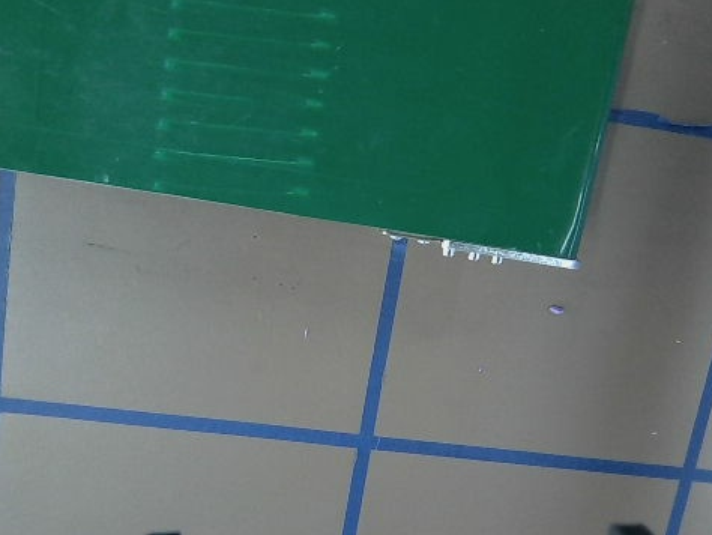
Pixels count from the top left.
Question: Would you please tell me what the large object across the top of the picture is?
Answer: It is a flat, glossy green panel-like object that looks like a conveyor belt.

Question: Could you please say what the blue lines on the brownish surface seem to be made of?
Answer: Blue adhesive tape

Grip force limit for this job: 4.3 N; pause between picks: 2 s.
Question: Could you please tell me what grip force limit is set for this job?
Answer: 4.3 N

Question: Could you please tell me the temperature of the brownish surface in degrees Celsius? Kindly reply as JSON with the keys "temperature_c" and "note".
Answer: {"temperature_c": null, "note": "The temperature can't be told from the photo."}

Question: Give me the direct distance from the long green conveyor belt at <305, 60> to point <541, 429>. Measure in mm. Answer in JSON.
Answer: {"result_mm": 296}

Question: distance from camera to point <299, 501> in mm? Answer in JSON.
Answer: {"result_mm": 473}

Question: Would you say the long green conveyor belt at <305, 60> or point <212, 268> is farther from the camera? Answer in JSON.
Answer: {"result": "point <212, 268>"}

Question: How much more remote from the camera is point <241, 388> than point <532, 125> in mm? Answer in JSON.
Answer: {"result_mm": 80}

